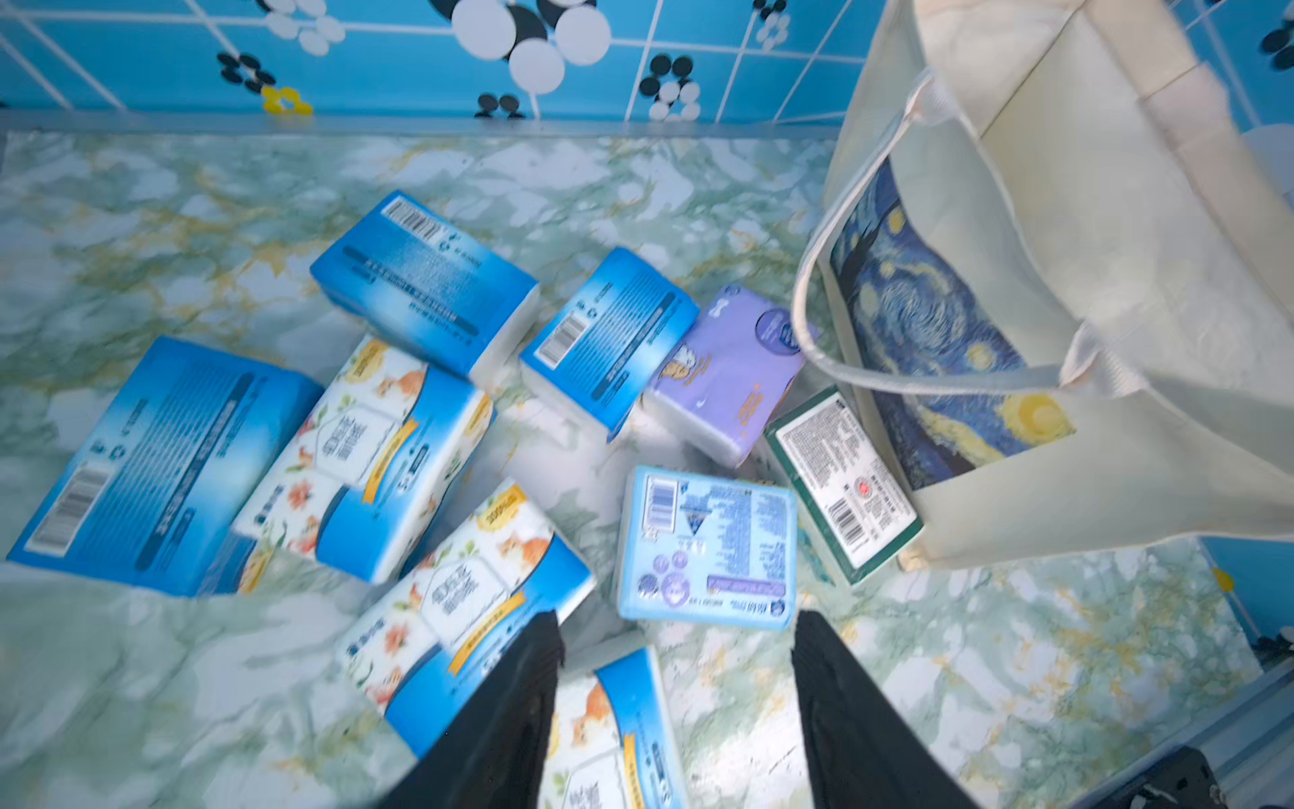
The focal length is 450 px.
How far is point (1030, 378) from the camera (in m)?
0.256
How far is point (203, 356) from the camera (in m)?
0.289
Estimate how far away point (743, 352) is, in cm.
39.0
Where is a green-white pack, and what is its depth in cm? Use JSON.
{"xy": [841, 483], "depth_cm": 39.1}
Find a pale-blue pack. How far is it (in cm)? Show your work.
Pixel: (708, 547)
Opposite edges: (618, 542), (796, 555)
Apparent size = √((796 − 618)² + (555 − 542)²) = 178 px
Actual size ≈ 14.2 cm
Distance from the camera = focal length × actual size / apparent size = 450 × 14.2 / 178 = 35.9 cm
